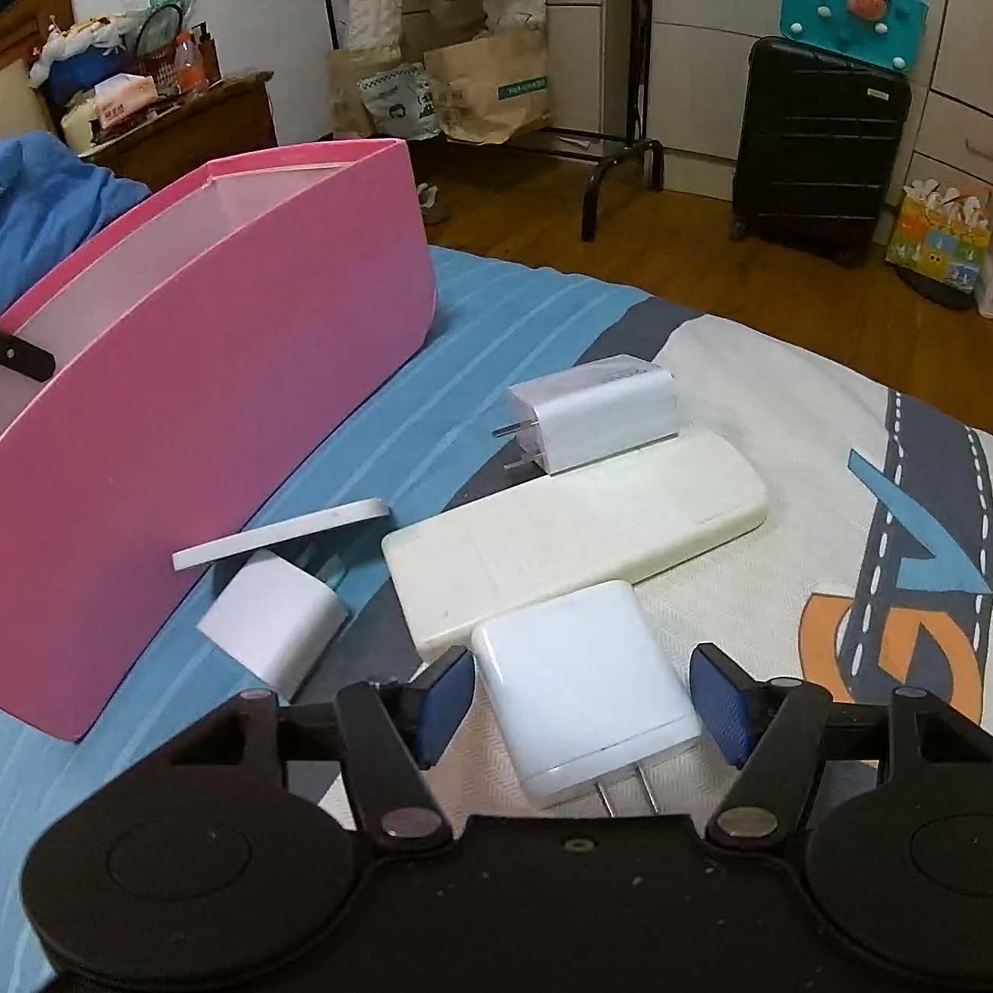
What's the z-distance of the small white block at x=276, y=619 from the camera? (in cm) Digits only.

17.1

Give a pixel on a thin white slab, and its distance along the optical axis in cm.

x=281, y=533, 17.7 cm

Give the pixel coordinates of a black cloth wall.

not in the image

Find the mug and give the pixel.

not found

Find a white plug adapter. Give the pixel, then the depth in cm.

x=586, y=678, 15.1 cm

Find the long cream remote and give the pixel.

x=577, y=541

